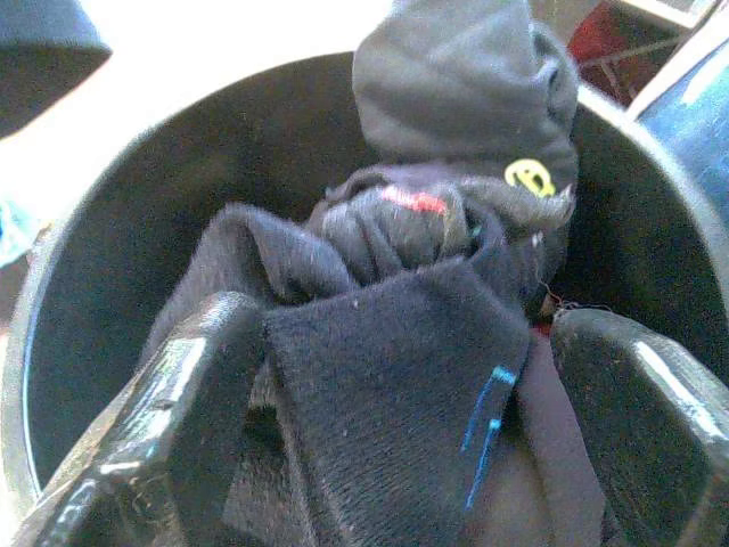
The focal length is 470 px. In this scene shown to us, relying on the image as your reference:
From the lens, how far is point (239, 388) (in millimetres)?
84

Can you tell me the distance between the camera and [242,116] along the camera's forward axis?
273 mm

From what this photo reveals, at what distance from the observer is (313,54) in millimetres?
264

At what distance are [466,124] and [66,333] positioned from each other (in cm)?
21.3

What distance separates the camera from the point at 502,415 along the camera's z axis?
0.15 m

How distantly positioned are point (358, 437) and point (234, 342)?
43 millimetres

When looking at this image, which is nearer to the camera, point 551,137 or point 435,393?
point 435,393

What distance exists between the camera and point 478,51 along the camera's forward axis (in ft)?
0.72

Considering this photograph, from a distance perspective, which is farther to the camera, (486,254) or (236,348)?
(486,254)

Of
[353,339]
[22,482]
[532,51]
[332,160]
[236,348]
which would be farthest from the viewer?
[332,160]

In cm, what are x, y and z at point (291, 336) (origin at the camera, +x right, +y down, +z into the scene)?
(-1.7, 1.4, 10.4)

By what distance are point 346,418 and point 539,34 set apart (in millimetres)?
207

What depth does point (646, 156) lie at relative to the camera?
22.1 cm

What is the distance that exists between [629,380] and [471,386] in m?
0.07

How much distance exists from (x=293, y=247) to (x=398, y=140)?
0.16 meters

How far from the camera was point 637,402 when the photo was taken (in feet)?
0.24

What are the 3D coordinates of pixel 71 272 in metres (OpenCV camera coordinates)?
(-0.137, 0.000, 0.215)

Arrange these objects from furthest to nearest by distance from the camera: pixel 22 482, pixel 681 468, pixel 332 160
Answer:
1. pixel 332 160
2. pixel 22 482
3. pixel 681 468

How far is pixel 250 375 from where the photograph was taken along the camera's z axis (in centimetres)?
8.9

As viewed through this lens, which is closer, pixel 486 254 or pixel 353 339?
pixel 353 339

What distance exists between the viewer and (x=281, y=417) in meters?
0.10

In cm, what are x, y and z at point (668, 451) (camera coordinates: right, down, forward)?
(4.2, 2.5, 6.5)

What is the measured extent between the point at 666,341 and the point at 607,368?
1.0 cm
